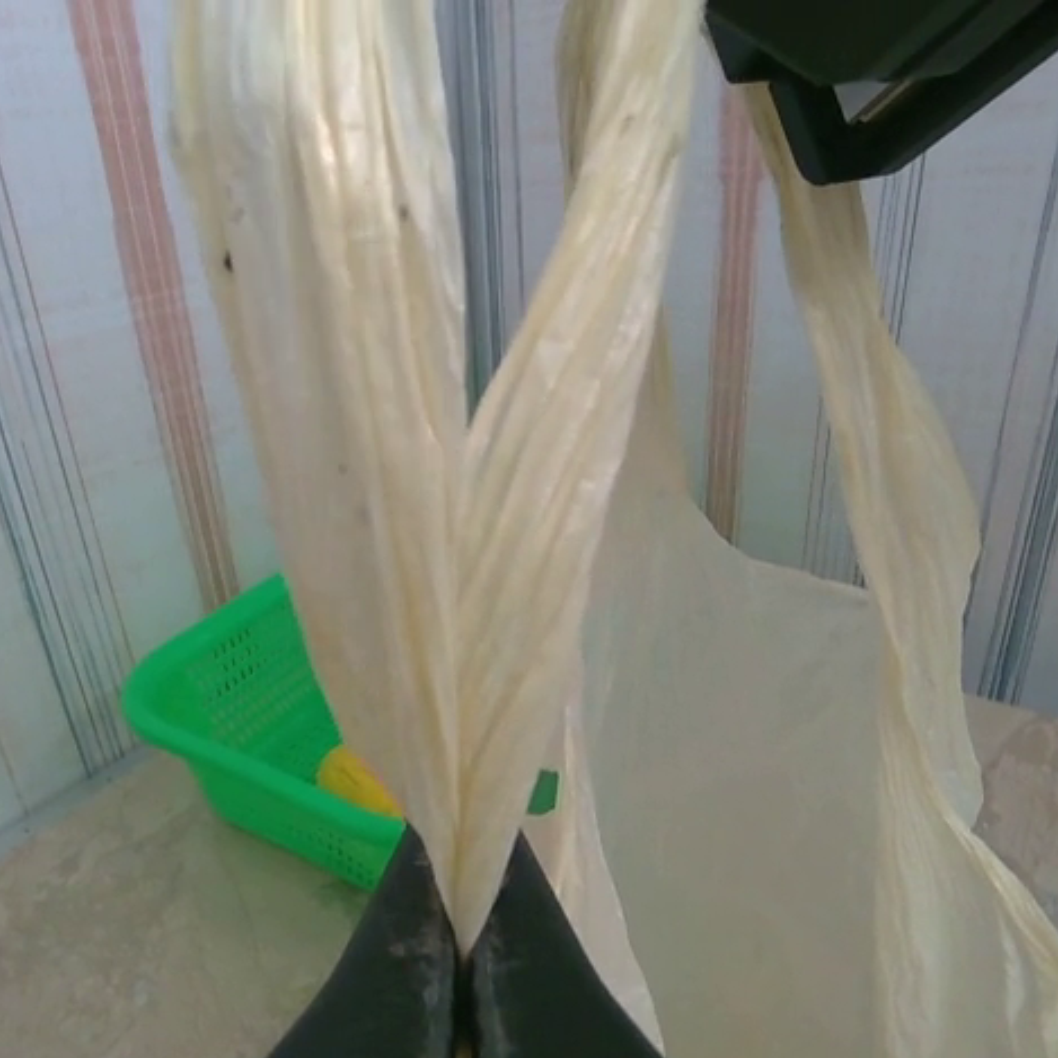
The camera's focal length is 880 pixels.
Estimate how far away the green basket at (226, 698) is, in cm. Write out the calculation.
Physical span ≈ 16.4 cm
Opposite edges: (194, 626), (307, 857)
Span in pixels = √((307 - 194)² + (857 - 626)²) = 257 px
Depth = focal length · physical span / span in pixels = 880 · 16.4 / 257 = 56.2 cm
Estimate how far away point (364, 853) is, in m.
0.443
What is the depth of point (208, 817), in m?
0.549
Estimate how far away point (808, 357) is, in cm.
65.3
